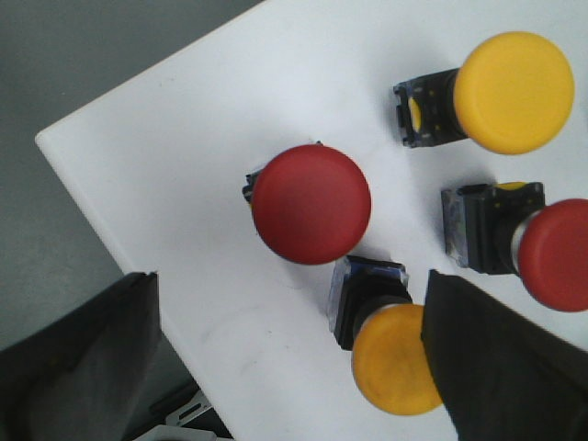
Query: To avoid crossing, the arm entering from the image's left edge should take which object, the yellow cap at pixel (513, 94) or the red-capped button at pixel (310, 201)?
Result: The red-capped button
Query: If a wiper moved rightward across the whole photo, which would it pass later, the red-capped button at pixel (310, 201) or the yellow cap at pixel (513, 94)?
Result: The yellow cap
